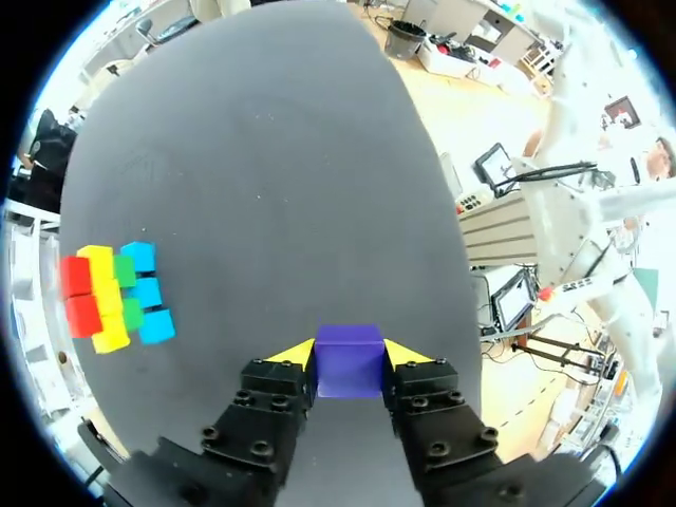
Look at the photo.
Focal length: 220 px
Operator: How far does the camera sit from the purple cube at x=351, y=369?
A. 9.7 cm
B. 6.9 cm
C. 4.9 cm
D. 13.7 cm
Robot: A
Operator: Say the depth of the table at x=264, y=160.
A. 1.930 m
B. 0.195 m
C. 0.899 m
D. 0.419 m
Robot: B
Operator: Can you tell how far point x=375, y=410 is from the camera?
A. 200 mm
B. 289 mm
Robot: A
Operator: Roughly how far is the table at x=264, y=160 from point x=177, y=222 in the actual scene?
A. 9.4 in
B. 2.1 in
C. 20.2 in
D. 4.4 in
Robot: D
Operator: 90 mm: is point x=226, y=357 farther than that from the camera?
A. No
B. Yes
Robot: B
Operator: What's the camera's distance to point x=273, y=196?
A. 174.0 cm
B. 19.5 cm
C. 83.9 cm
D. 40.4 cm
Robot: B
